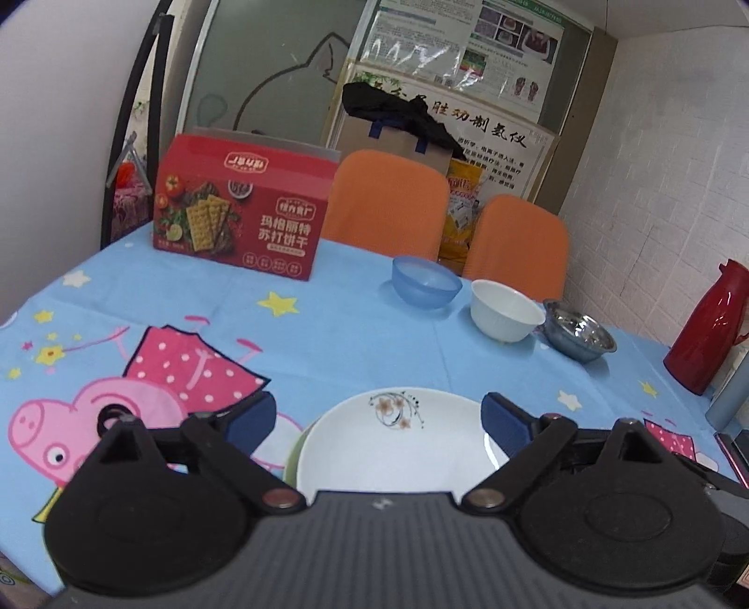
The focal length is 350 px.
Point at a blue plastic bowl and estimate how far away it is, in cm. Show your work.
Position in the image: (422, 290)
Edges: (392, 275), (457, 293)
Size in the image = √((457 − 392)² + (293 − 275)²) = 67 px
Physical size ≈ 8.7 cm
Distance from the camera = focal length × physical size / size in the image = 350 × 8.7 / 67 = 45.4 cm
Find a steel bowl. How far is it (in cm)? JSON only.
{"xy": [560, 332], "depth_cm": 45.7}
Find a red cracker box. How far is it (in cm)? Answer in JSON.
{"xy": [240, 199], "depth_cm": 37.0}
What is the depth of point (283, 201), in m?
0.38
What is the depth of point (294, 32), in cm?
107.3
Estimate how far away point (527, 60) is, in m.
1.08
